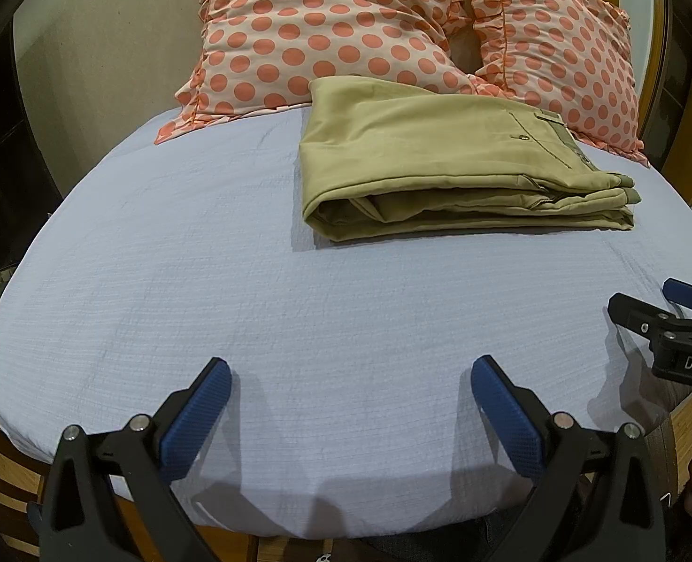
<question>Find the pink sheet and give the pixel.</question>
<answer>not in this picture</answer>
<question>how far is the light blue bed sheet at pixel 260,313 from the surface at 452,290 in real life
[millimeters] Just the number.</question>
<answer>93</answer>
